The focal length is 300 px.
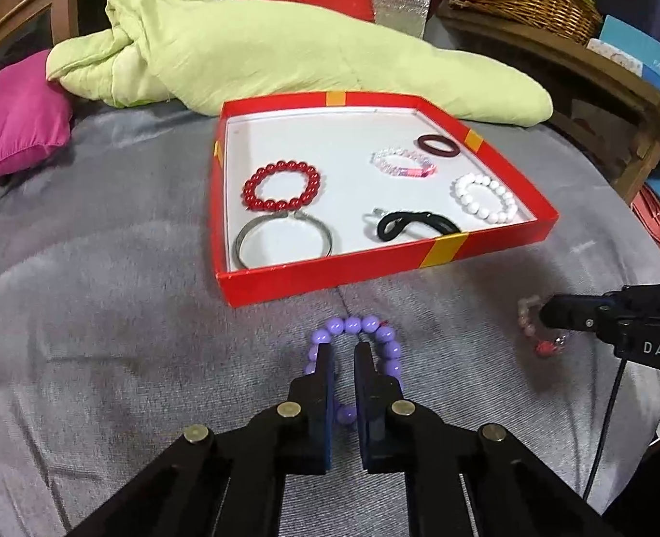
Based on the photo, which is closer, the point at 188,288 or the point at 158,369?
the point at 158,369

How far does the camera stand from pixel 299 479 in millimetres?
106

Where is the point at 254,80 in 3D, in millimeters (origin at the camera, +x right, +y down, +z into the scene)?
(-98, -241, 317)

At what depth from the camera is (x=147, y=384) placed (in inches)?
4.87

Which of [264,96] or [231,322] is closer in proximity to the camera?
[231,322]

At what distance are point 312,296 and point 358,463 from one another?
3.74 inches

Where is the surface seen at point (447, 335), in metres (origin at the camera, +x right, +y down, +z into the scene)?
(0.067, 0.038, 0.156)

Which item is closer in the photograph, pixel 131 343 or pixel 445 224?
pixel 131 343

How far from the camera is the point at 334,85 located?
0.346 meters

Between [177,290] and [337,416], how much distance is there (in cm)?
11.9

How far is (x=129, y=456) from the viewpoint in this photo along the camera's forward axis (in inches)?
3.86

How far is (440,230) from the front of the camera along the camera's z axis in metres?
0.206

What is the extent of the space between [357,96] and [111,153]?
0.343m

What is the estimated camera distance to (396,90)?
1.190ft

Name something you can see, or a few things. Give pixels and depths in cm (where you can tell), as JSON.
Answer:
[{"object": "purple bead bracelet", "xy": [389, 354]}, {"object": "magenta cushion", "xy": [7, 122]}, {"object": "red tray", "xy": [388, 271], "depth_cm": 17.9}, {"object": "pink bracelet", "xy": [524, 320]}, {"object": "light green quilt", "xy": [291, 50], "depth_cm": 30.3}]

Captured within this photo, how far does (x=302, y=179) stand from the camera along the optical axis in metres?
0.238

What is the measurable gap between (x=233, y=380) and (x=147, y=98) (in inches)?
15.46

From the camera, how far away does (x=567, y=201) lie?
279 mm
